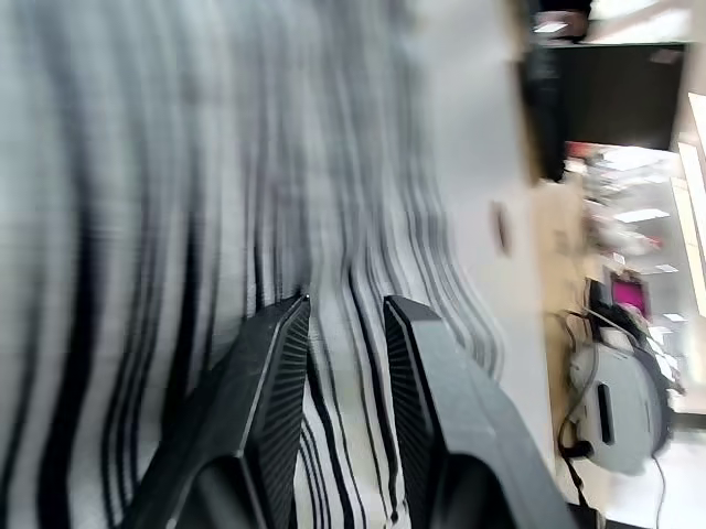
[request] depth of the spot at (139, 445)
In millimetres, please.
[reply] 66 millimetres
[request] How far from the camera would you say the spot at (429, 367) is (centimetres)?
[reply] 6.4 centimetres
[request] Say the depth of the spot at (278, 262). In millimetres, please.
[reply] 94 millimetres
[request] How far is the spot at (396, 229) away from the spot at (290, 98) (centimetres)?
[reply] 6.5 centimetres
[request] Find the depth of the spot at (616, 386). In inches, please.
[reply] 16.2 inches
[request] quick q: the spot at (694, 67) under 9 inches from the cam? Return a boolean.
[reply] false
